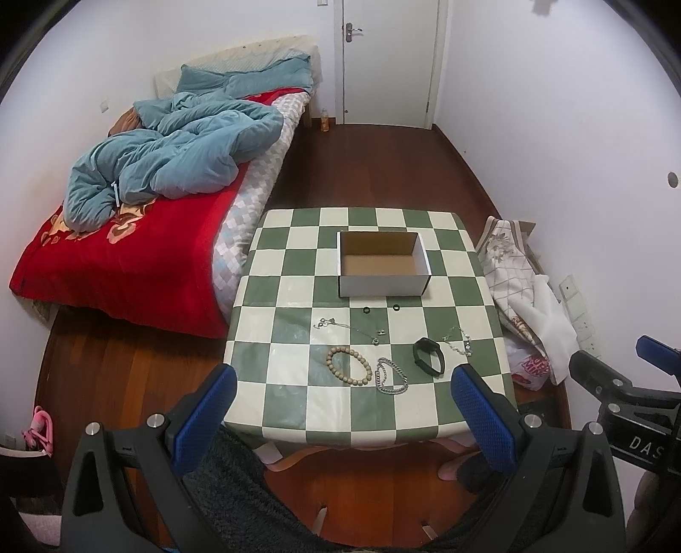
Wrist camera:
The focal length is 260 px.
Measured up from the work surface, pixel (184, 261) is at 0.029 metres.
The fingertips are 0.336 metres off the work surface.
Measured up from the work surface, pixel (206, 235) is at 0.051 metres.
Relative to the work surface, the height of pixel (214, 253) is 0.023 metres.
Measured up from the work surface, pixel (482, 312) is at 0.000 metres.
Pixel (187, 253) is 0.043 metres above the work surface.
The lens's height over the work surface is 0.464 metres.
